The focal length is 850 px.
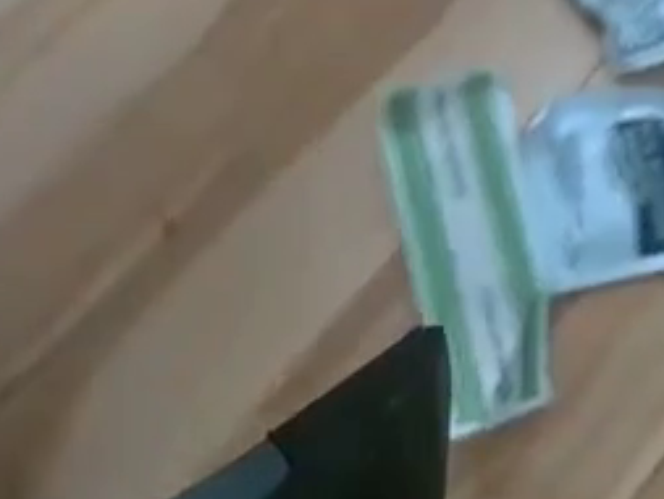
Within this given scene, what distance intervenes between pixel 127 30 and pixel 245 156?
1.49 inches

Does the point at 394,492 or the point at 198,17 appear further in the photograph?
the point at 198,17

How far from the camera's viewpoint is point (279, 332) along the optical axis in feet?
0.667

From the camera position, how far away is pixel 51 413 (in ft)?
0.653

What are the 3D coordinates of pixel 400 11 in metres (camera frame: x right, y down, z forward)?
(0.017, -0.058, 0.209)

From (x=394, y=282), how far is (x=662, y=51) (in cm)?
9.4

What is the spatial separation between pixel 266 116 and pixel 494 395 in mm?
85

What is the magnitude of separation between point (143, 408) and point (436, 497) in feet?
0.379

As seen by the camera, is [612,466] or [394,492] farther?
[612,466]

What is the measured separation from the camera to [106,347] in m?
0.201

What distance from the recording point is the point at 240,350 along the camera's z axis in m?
0.202

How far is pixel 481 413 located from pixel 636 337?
46 mm

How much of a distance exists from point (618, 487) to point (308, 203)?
10.5 centimetres

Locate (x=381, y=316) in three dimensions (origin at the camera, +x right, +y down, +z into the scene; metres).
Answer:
(0.012, 0.016, 0.205)

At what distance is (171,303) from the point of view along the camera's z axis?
20.2cm

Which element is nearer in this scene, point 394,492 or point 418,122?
point 394,492

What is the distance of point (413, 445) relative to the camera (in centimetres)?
8.3

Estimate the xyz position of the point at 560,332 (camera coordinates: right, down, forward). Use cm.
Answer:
(5.7, 2.1, 20.8)

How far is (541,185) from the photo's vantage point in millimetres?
208

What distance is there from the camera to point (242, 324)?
203mm

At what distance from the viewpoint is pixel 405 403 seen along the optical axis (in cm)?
8.2
